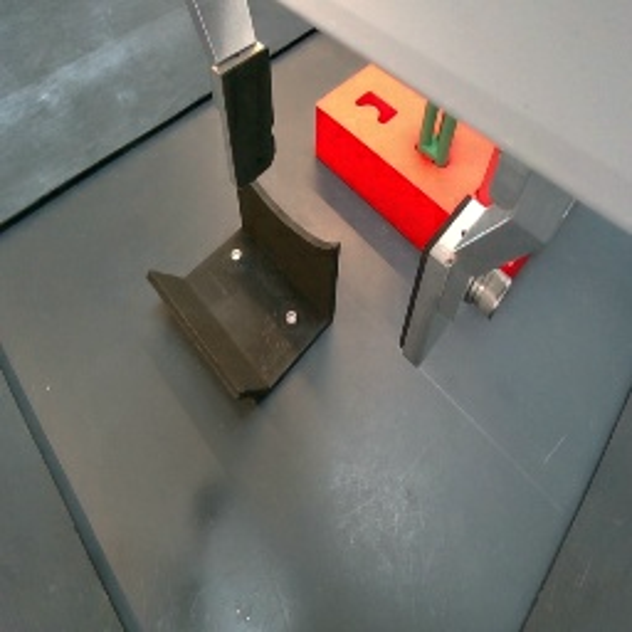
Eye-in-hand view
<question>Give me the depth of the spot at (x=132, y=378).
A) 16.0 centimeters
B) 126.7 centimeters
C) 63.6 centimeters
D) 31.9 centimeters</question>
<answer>D) 31.9 centimeters</answer>
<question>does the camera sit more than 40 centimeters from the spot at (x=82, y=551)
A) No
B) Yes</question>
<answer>A) No</answer>
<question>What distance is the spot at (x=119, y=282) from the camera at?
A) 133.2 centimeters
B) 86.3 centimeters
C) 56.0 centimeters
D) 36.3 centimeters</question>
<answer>D) 36.3 centimeters</answer>
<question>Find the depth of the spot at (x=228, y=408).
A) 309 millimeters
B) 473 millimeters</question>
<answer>A) 309 millimeters</answer>
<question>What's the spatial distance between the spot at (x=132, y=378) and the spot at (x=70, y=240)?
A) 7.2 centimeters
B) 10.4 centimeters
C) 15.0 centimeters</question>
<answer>C) 15.0 centimeters</answer>
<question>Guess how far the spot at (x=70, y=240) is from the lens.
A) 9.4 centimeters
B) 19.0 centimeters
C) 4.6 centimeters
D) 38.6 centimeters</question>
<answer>D) 38.6 centimeters</answer>
